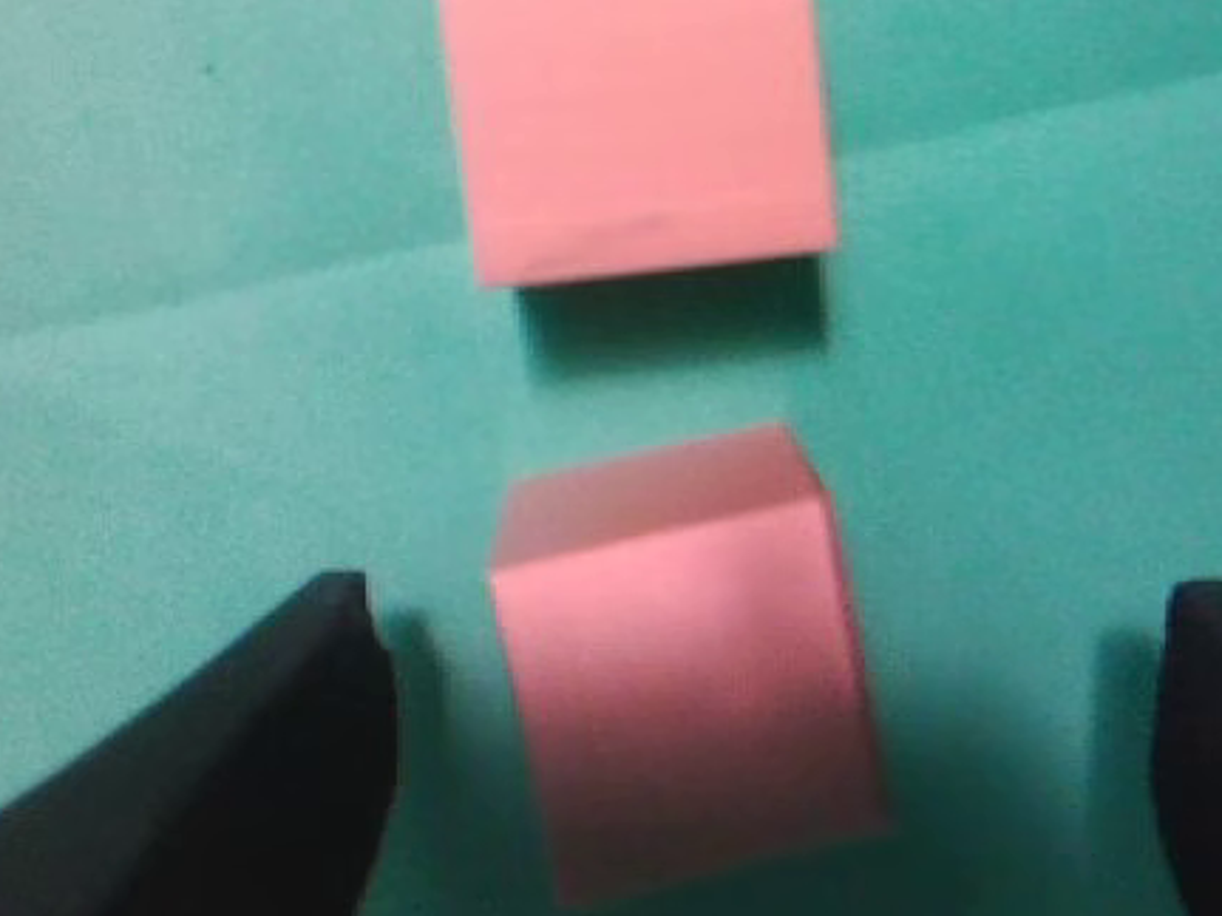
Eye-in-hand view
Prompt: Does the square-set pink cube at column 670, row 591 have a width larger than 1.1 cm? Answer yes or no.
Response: Yes.

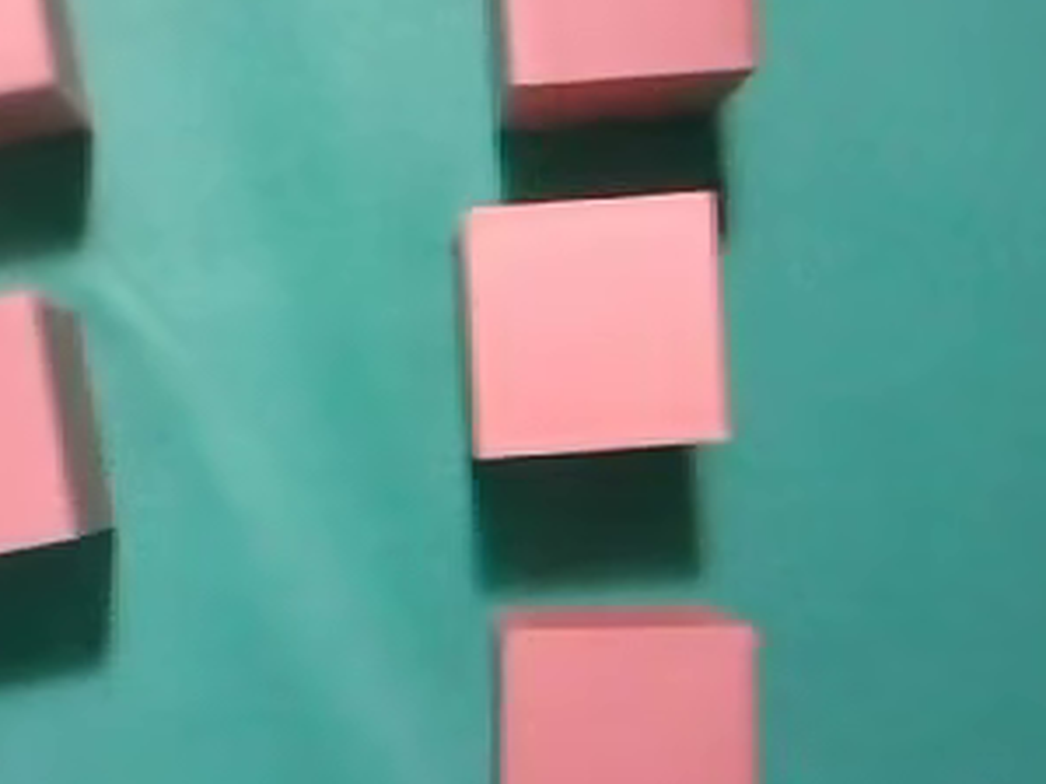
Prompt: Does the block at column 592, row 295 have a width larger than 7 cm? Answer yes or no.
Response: No.

